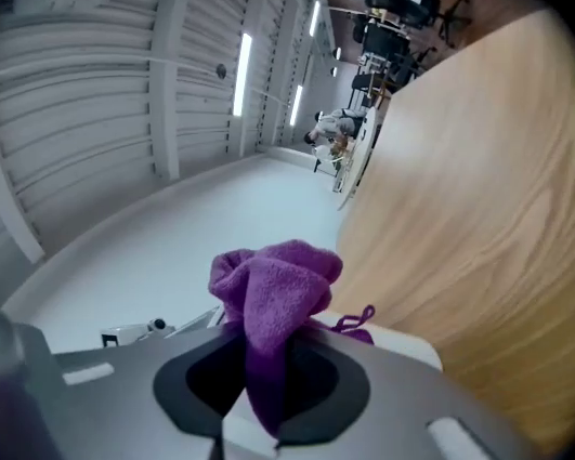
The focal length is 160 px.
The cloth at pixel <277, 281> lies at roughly 8.5 centimeters from the camera.
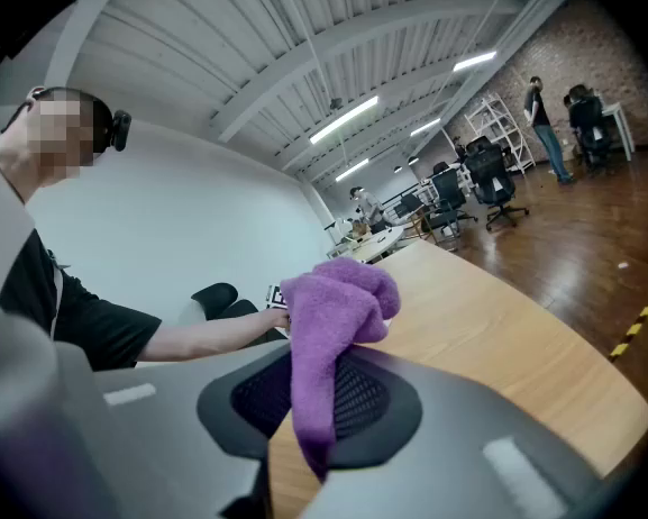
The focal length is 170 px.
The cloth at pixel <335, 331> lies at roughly 8.7 centimeters from the camera.
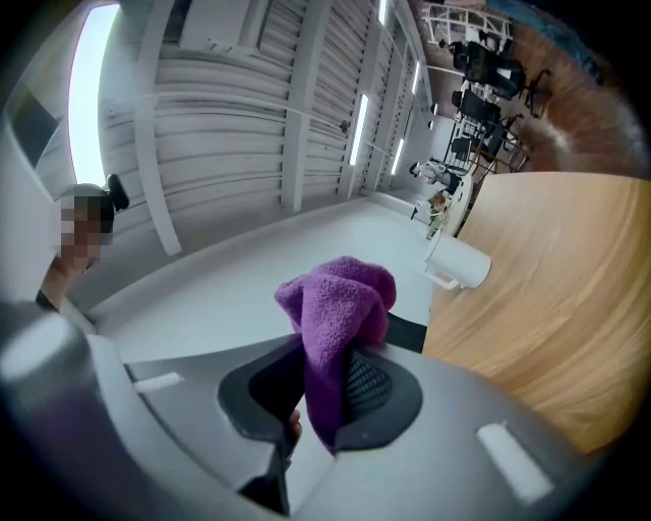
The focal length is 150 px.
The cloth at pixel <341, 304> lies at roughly 8.1 centimeters from the camera.
